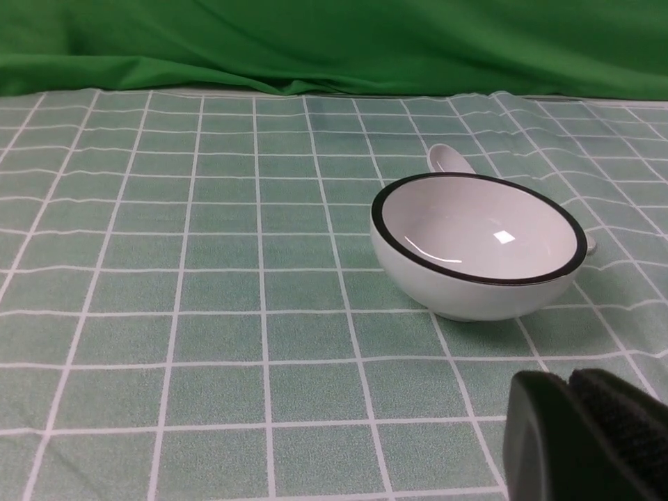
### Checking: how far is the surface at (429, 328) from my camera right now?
350 millimeters

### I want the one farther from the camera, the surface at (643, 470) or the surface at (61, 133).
the surface at (61, 133)

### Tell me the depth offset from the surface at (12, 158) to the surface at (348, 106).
133 millimeters

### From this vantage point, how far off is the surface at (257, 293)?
363 millimeters

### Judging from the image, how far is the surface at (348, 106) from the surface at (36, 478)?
440 millimeters

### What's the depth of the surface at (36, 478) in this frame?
253 millimeters

